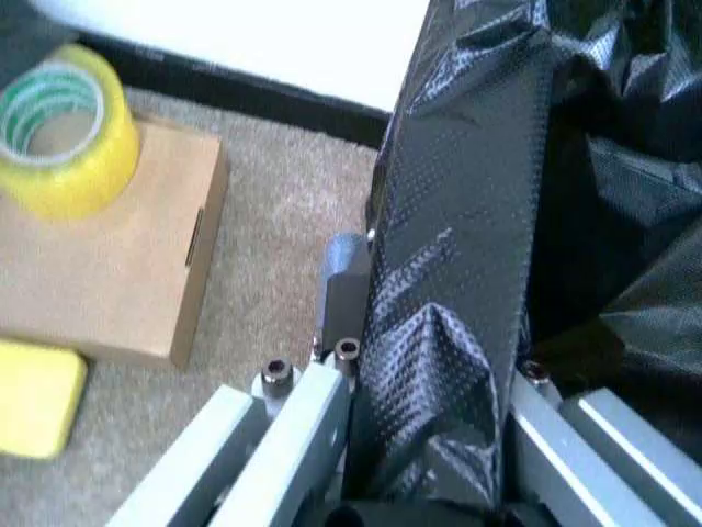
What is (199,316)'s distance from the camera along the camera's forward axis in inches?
14.79

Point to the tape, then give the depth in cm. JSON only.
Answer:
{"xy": [60, 136], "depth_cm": 34.6}

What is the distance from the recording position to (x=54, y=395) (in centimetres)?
29.9

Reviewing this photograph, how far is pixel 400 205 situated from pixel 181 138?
14.66 inches

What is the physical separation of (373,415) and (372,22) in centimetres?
37.3

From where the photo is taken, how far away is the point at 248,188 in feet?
1.444

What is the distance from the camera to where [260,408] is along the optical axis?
6.7 centimetres

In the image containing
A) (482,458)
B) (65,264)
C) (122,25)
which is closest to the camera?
(482,458)

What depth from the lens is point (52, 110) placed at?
1.136ft

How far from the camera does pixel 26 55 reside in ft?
1.059

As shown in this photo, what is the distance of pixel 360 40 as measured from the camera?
0.389m

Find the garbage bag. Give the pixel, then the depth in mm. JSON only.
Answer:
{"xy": [461, 286], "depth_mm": 66}

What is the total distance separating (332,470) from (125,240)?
332 millimetres

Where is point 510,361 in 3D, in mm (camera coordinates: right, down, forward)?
(28, 12, 61)

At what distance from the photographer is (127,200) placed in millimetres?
341

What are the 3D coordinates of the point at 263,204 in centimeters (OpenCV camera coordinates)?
(-10.5, -5.6, 43.8)

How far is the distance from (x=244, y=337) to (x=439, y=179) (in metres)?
0.341

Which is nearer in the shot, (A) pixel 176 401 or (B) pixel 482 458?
(B) pixel 482 458

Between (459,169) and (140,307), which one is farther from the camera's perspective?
(140,307)
